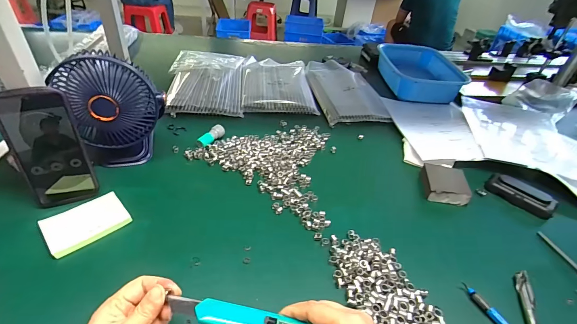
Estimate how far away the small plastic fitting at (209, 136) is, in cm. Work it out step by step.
Opposite edges: (199, 145), (223, 127)
Actual size ≈ 5.9 cm
Size in pixels = sqrt((223 - 199)^2 + (145 - 127)^2) = 30 px
Focal length ≈ 300 px
Depth = focal length * actual size / size in pixels = 300 * 5.9 / 30 = 59.0 cm
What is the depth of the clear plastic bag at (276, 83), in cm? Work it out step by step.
Opposite edges: (242, 105), (316, 105)
Actual size ≈ 20.8 cm
Size in pixels = 316 - 242 = 74 px
Depth = focal length * actual size / size in pixels = 300 * 20.8 / 74 = 84.3 cm
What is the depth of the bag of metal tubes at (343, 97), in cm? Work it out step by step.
Opposite edges: (307, 64), (391, 122)
Actual size ≈ 28.0 cm
Size in pixels = sqrt((391 - 307)^2 + (122 - 64)^2) = 102 px
Depth = focal length * actual size / size in pixels = 300 * 28.0 / 102 = 82.4 cm
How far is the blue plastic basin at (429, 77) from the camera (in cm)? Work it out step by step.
Opposite edges: (378, 71), (471, 79)
Actual size ≈ 28.2 cm
Size in pixels = sqrt((471 - 378)^2 + (79 - 71)^2) = 93 px
Depth = focal length * actual size / size in pixels = 300 * 28.2 / 93 = 91.0 cm
